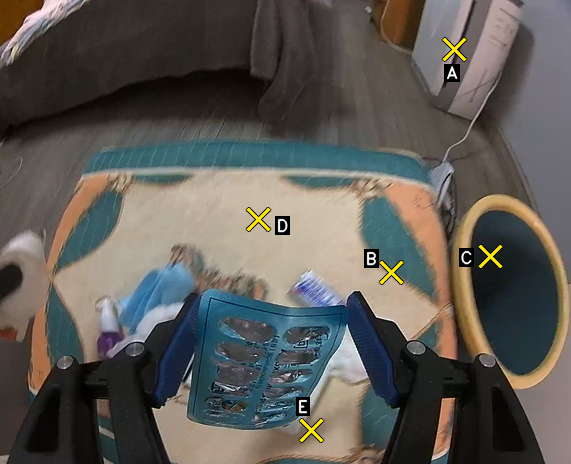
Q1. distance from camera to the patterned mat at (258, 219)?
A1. about 282 mm

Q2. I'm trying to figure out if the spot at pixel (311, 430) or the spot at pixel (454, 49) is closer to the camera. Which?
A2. the spot at pixel (311, 430)

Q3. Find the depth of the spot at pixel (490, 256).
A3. about 344 mm

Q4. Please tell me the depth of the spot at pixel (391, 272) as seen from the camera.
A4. about 250 mm

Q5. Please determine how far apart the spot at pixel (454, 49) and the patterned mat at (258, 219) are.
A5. about 896 mm

